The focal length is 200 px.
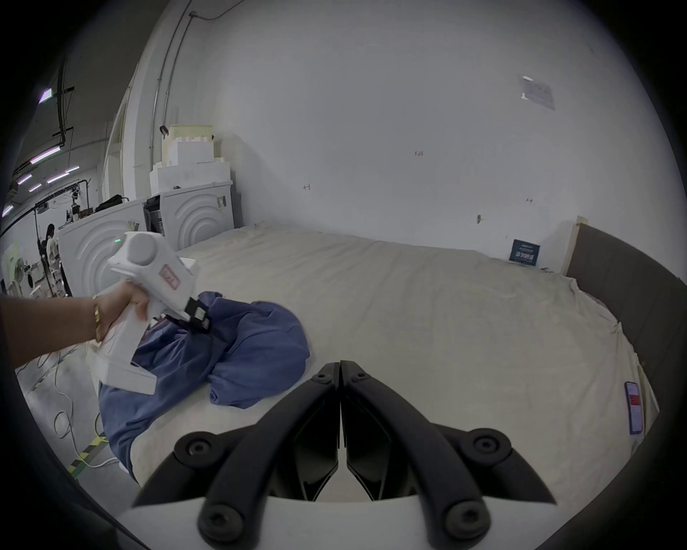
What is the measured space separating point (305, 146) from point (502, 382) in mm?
1349

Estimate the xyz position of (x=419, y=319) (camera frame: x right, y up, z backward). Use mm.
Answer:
(169, -99, -428)

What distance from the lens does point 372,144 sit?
0.91 meters

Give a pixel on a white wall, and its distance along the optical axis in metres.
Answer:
[371, 131], 0.884 metres

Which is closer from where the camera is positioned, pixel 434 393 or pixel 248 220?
pixel 434 393

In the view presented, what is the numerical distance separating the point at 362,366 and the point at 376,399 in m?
0.27

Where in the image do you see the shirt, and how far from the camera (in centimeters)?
[259, 346], 31.2 centimeters

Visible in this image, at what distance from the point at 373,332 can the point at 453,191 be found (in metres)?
0.85

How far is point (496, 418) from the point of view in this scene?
202 millimetres

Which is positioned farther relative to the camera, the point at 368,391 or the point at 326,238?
the point at 326,238

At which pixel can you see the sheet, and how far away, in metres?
(427, 315), 0.441 metres

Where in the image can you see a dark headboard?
[631,275]

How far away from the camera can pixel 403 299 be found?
503 millimetres

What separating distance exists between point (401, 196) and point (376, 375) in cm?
90.7

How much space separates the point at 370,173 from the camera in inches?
38.61

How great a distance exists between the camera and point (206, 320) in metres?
0.29

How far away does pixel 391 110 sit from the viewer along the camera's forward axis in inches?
31.29

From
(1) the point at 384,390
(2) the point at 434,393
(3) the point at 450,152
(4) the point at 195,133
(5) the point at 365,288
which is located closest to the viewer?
(1) the point at 384,390

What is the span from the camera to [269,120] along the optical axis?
1.05 m

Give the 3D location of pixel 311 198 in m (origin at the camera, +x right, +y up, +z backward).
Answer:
(-0.199, 0.469, -1.174)

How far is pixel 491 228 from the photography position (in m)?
0.83
